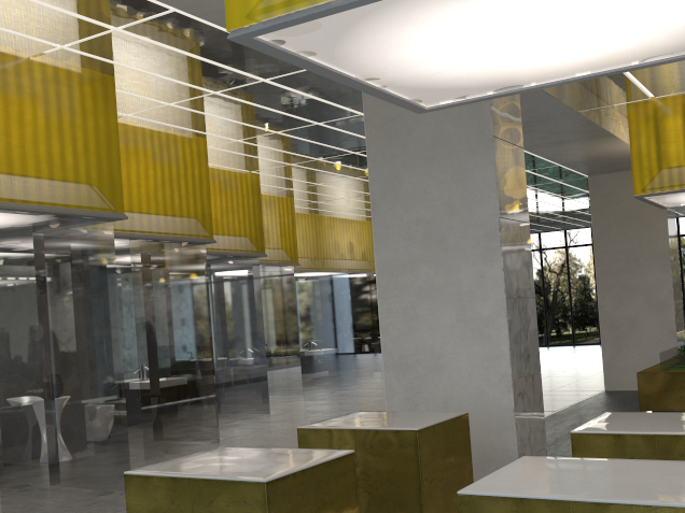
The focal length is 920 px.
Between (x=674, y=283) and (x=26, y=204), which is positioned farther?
(x=674, y=283)

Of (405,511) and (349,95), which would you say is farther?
(349,95)

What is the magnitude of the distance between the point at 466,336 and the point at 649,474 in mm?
5872

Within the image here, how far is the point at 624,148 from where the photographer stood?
70.4 ft

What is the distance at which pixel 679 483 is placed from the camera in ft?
20.2

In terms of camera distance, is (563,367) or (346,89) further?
(563,367)

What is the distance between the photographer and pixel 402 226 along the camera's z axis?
12.7 metres

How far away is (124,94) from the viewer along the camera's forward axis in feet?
45.6

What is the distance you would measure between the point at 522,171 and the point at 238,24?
7897mm

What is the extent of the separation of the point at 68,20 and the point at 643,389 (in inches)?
536

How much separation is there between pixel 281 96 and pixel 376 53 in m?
8.51

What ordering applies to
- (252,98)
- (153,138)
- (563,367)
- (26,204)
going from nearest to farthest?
1. (26,204)
2. (252,98)
3. (153,138)
4. (563,367)

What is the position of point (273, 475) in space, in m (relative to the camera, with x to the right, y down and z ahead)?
(-0.50, 1.60, 6.73)

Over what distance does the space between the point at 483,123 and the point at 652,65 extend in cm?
401

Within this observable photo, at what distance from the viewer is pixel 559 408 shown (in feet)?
70.4

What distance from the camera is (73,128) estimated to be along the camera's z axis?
470 inches

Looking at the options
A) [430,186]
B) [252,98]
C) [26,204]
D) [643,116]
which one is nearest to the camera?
[26,204]

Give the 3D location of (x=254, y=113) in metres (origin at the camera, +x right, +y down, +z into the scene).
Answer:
(-1.51, -2.49, 16.32)

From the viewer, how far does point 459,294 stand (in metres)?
12.4

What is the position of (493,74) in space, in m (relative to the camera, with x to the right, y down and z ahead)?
(1.15, -1.45, 8.10)

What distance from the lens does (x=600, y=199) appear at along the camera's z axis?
2540 centimetres

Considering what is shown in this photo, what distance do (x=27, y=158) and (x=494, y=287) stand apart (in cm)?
599

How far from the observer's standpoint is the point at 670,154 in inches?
753
